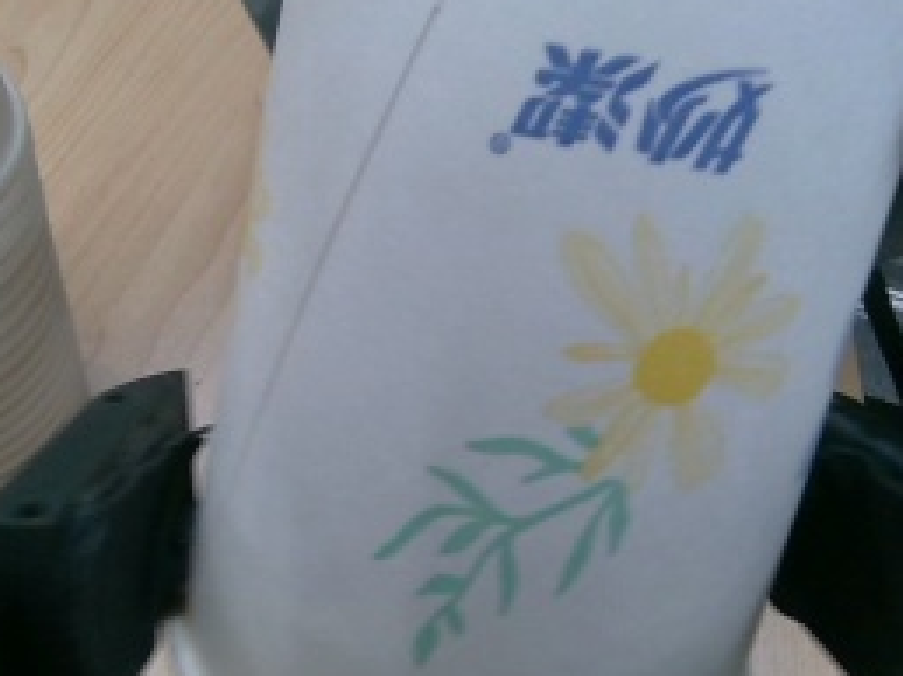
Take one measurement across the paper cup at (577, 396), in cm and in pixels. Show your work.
True size ≈ 5.4 cm
Edges: (238, 334), (812, 440)
Size in the image = √((812 − 238)² + (440 − 334)²) = 584 px
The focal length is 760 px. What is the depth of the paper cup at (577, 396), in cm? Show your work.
Depth = focal length × true size ÷ size in the image = 760 × 5.4 ÷ 584 = 7.0 cm
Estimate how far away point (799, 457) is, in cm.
7.0
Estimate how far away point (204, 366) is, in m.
0.234
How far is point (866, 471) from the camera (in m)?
0.079
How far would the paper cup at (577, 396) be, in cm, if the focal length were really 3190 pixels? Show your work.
Depth = focal length × true size ÷ size in the image = 3190 × 5.4 ÷ 584 = 29.5 cm
